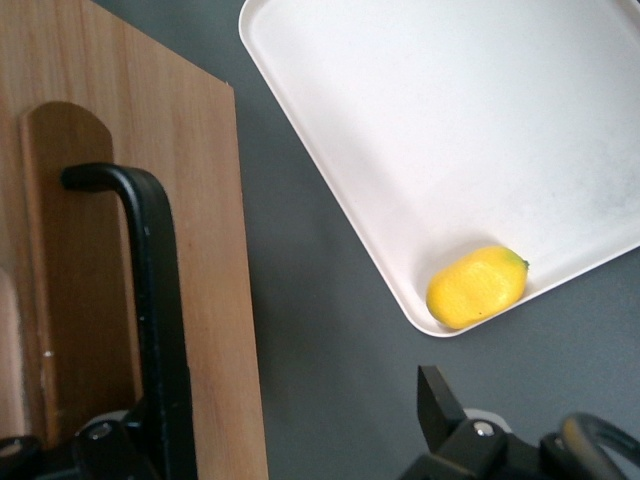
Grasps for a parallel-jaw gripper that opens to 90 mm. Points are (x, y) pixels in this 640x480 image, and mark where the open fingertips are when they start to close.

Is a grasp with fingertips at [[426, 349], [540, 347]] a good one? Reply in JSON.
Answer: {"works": false, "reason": "misses"}

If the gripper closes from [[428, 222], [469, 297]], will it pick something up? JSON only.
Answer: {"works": false, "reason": "finger_hits_object"}

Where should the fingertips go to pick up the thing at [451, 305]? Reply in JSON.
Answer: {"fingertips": [[453, 246], [498, 320]]}

